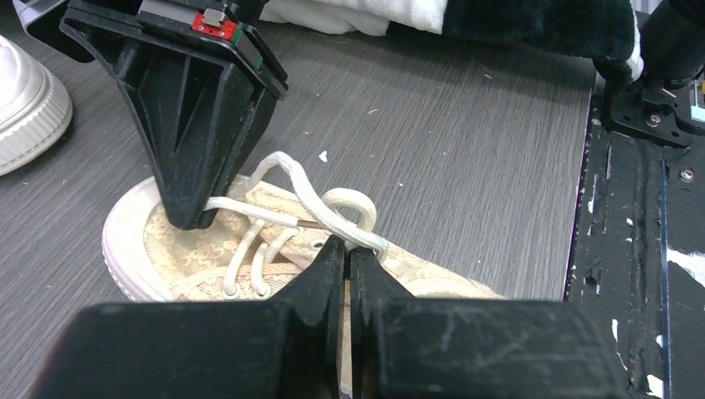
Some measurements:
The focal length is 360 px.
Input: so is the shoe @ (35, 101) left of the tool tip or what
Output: Yes
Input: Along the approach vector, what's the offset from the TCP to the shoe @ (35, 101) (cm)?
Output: 12.1 centimeters
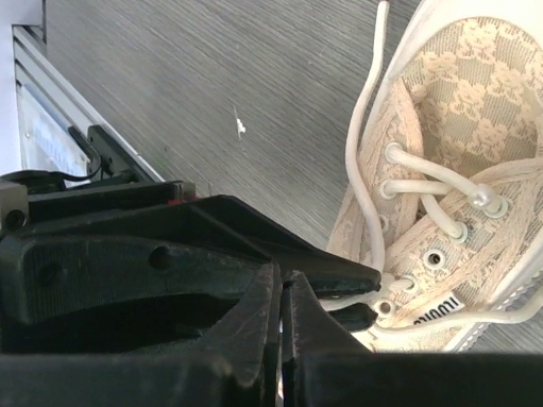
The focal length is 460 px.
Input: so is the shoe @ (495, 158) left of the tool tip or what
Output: No
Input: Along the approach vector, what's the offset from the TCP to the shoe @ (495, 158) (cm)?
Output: 5.2 centimeters
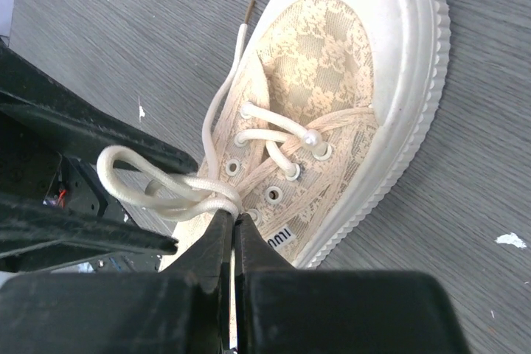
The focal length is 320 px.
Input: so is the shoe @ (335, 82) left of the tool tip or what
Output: No
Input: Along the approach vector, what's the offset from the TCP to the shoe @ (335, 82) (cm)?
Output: 5.2 centimeters
